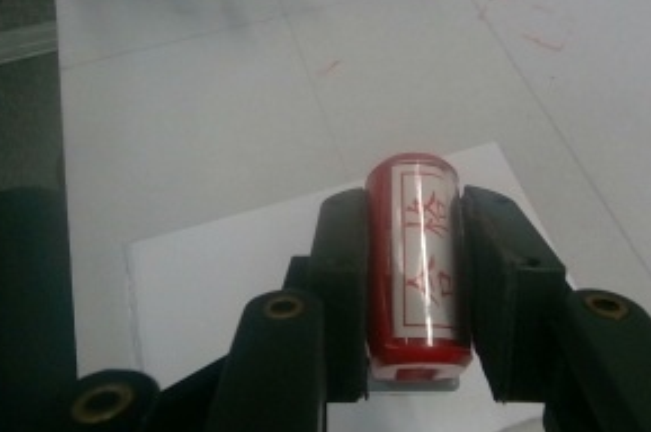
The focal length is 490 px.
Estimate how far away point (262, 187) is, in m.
0.195
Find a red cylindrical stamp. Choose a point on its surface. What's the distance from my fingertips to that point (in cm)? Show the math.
Where the fingertips would meet: at (409, 230), depth ≈ 11.2 cm
Red cylindrical stamp: at (420, 340), depth ≈ 8.5 cm
Ahead = object depth - fingertip depth = 8.5 - 11.2 = -2.7 cm
Right of the fingertips ≈ 0.0 cm
Down from the fingertips ≈ 1.8 cm
Total distance = √(ahead² + right² + down²) = √((-2.7)² + 0.0² + 1.8²) = 3.2 cm
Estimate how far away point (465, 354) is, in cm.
8.6
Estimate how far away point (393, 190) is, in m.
0.099
